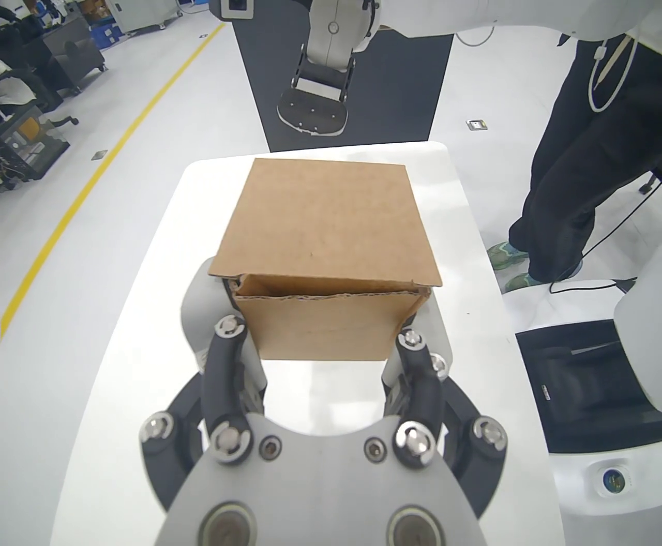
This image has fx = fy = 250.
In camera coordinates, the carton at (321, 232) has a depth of 10.0 cm.
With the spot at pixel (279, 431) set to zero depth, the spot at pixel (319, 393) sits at 25.0 cm.
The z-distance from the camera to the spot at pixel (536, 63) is 213.4 cm.
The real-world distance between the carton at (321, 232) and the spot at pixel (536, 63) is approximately 355.3 cm.
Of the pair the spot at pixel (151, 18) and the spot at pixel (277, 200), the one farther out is the spot at pixel (151, 18).
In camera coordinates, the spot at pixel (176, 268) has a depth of 43.5 cm.
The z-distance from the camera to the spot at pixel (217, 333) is 8.2 cm.
